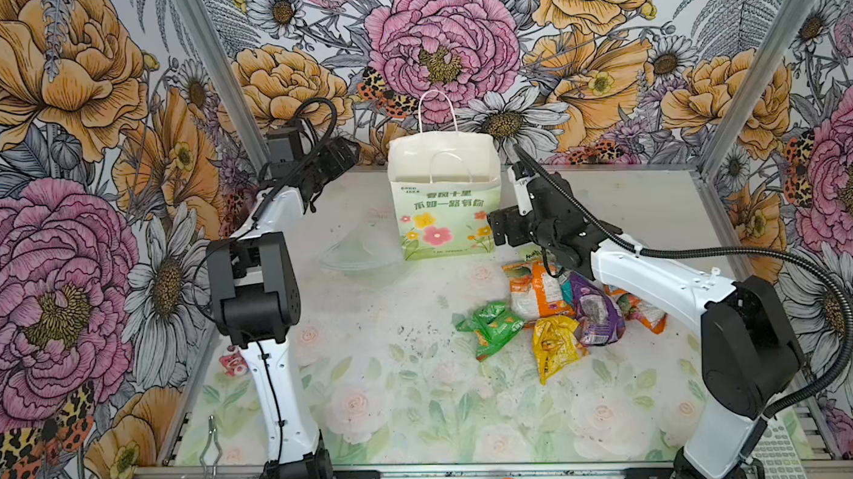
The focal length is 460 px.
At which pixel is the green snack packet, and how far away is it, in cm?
(494, 326), 87.2 cm
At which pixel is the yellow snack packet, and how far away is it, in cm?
(557, 346), 85.3 cm
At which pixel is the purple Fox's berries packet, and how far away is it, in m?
(599, 321), 0.886 m
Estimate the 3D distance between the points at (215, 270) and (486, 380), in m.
0.53
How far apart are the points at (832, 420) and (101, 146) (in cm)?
133.9
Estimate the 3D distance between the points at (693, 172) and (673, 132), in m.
0.14
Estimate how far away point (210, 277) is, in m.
0.58
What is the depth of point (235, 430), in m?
0.82
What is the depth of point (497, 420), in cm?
83.7
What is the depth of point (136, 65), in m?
0.79
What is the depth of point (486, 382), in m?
0.88
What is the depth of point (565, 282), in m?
0.95
